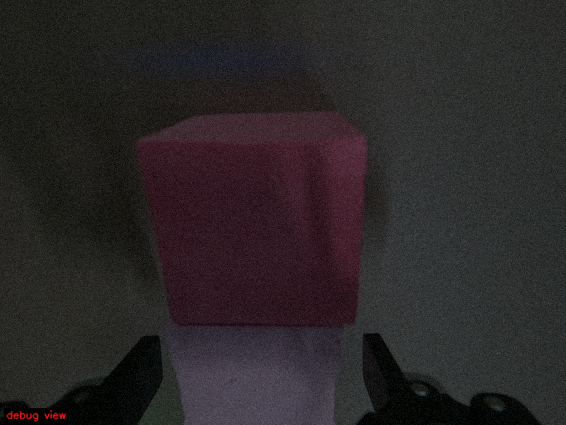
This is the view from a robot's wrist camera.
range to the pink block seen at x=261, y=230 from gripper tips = 0.086m.
